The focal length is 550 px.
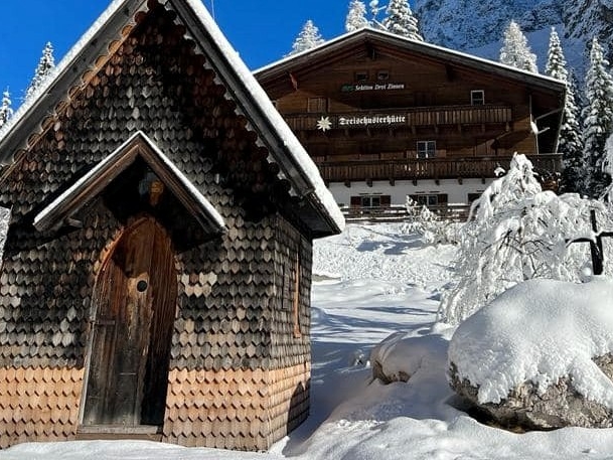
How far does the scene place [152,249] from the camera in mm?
8188

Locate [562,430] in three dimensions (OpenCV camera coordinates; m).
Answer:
(2.81, 2.21, 5.77)

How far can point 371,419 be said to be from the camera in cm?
705

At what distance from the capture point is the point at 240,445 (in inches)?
280

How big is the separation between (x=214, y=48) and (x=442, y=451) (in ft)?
19.7

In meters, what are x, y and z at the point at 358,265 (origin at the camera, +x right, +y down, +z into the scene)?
(2.38, 1.57, 24.65)

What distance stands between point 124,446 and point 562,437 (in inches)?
206

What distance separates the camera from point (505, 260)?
993 cm

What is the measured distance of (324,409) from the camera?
931 centimetres

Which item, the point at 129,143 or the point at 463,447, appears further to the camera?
the point at 129,143

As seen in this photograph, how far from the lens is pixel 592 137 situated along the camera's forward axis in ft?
121

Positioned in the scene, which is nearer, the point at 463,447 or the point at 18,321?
the point at 463,447

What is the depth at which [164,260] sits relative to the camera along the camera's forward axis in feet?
26.7

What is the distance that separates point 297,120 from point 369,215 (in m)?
7.28

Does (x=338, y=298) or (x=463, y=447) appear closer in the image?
(x=463, y=447)

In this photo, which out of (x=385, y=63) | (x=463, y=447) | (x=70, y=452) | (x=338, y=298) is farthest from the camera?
(x=385, y=63)

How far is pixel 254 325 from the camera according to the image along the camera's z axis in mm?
7379

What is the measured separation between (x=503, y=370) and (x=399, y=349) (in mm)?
2429

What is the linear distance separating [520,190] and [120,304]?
7387mm

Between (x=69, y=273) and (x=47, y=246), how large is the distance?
552mm

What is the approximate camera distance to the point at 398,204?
32494 mm

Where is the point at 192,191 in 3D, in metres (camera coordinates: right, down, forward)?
(-1.42, -0.49, 7.34)

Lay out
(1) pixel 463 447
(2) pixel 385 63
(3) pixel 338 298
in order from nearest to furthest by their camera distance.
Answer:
(1) pixel 463 447
(3) pixel 338 298
(2) pixel 385 63
